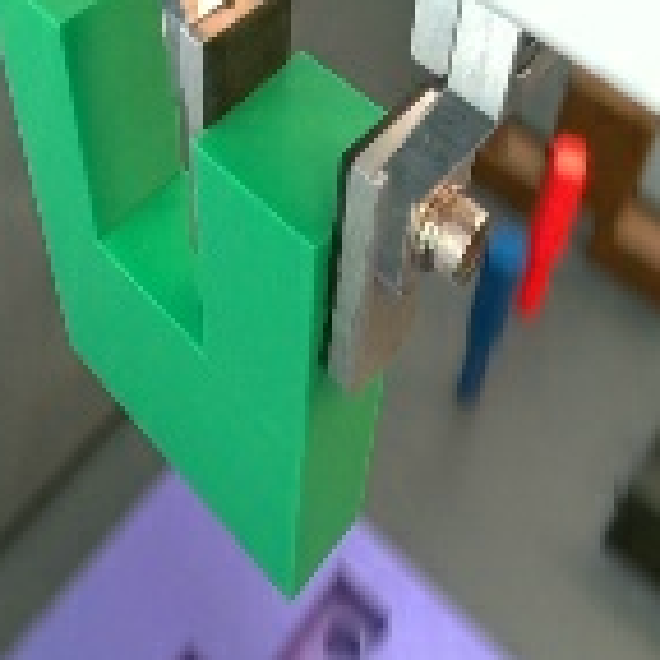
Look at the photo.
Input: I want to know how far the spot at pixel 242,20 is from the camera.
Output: Somewhere near 14 centimetres.
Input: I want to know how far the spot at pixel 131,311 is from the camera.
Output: Somewhere near 19 centimetres.
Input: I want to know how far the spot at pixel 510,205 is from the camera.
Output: Somewhere near 60 centimetres.
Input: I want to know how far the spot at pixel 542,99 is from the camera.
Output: Somewhere near 65 centimetres.
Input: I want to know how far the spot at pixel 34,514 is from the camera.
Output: Somewhere near 43 centimetres.
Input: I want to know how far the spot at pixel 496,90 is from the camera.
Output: Somewhere near 11 centimetres.
